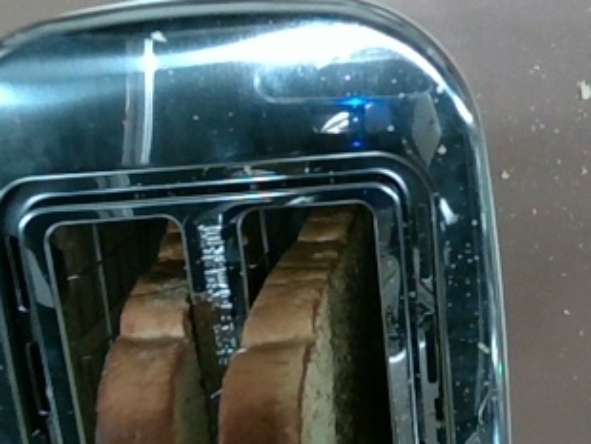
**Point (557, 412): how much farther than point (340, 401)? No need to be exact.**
Roughly 186 millimetres

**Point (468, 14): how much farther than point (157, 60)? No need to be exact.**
Roughly 160 millimetres

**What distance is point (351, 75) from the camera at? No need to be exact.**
Roughly 187 millimetres

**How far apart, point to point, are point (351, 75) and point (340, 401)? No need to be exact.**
Roughly 91 millimetres

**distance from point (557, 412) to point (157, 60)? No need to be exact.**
Roughly 309 millimetres

